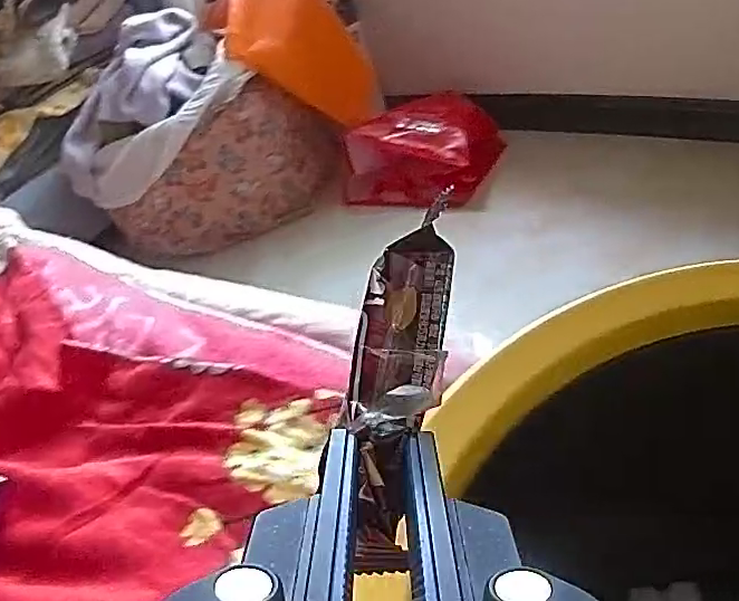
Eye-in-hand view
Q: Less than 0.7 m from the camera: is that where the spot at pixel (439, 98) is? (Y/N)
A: N.
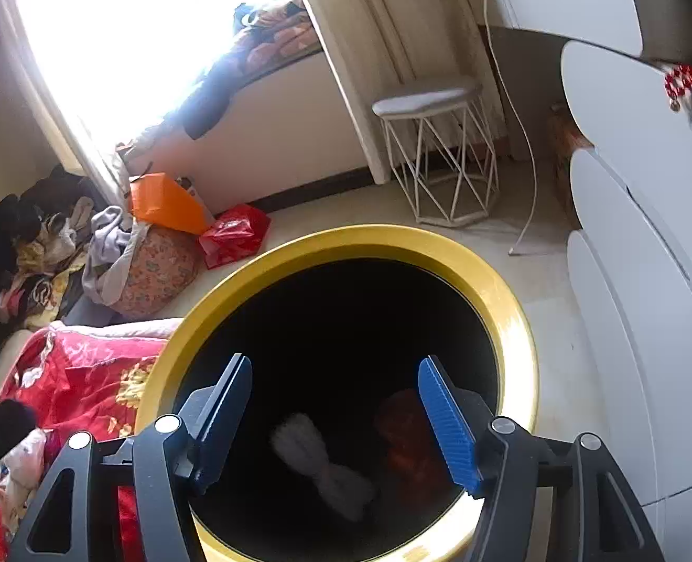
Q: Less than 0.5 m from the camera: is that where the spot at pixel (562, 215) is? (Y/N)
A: N.
